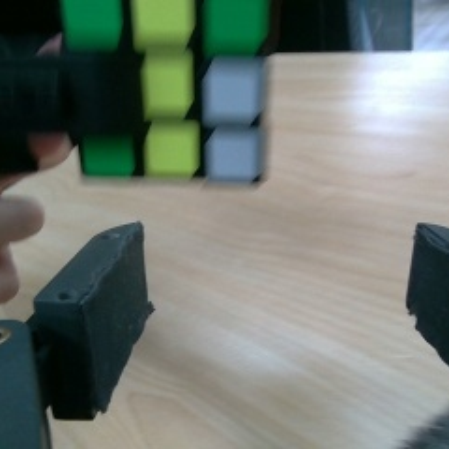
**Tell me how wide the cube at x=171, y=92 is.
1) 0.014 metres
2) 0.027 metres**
1) 0.014 metres

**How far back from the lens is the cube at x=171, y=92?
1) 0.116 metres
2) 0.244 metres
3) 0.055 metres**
1) 0.116 metres

